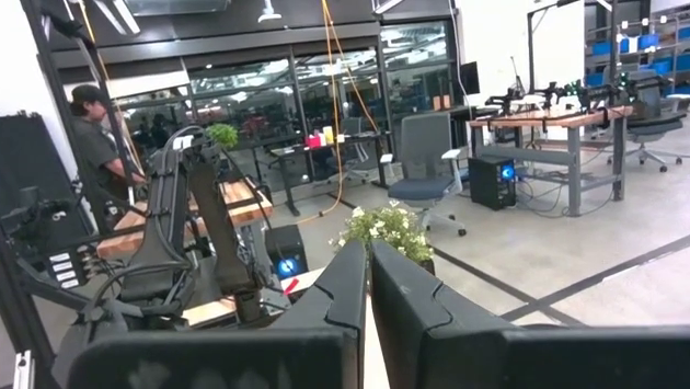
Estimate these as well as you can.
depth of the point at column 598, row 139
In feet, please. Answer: 10.8 ft.
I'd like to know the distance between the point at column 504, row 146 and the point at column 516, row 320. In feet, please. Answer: Straight line: 7.3 ft.
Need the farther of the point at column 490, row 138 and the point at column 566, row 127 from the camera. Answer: The point at column 490, row 138 lies farther out.
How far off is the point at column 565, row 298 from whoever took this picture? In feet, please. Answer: I'd estimate 6.8 ft.
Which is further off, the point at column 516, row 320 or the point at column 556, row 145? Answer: The point at column 556, row 145 is further away.
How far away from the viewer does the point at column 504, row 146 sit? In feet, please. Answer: The point at column 504, row 146 sits about 12.2 ft away.
